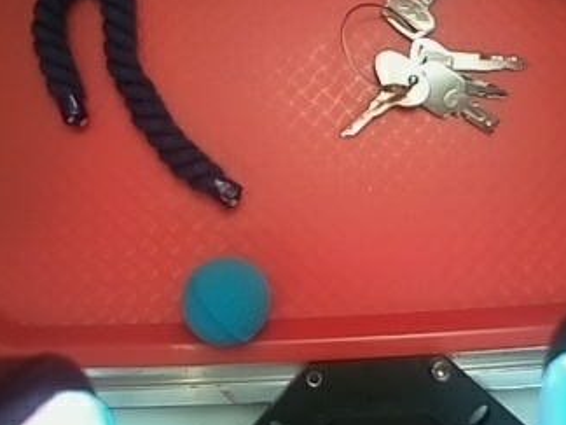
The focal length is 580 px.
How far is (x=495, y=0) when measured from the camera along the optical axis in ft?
1.015

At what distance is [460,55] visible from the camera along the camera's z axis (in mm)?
308

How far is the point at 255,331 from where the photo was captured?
29.0 centimetres

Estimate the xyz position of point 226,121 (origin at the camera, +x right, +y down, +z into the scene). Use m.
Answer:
(-0.032, -0.050, 0.319)

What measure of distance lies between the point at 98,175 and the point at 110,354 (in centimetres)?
9.5

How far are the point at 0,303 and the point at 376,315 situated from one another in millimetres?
204

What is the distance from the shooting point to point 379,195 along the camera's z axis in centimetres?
31.2

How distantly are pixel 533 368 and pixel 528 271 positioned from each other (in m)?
0.050

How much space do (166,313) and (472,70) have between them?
0.213 meters

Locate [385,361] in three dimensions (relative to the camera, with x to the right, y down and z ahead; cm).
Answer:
(5.0, 7.4, 28.7)

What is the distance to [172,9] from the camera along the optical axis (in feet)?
1.061

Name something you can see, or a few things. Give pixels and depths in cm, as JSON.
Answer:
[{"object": "tray", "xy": [325, 338], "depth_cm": 29.4}]

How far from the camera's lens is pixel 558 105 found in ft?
1.003

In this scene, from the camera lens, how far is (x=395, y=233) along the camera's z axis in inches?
12.22

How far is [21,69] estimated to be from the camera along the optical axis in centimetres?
33.0
